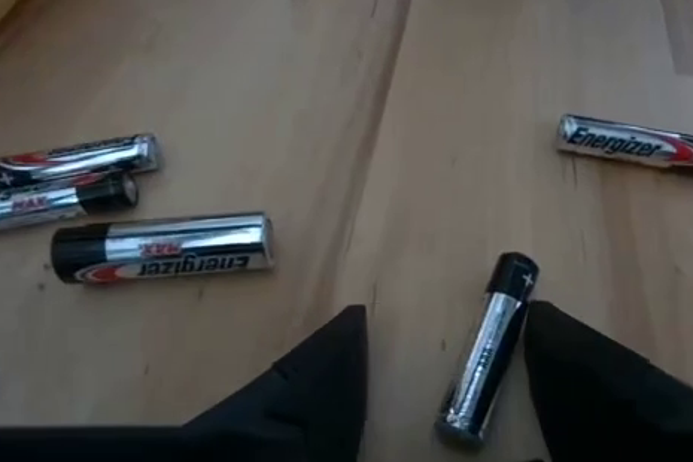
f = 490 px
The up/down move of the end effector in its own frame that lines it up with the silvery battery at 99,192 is 2.3cm up.
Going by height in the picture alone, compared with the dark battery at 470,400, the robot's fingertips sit higher.
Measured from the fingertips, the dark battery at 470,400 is 1.8cm away.
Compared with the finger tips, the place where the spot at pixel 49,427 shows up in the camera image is lower.
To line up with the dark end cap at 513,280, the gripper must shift right.
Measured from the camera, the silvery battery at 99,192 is 12.6cm away.
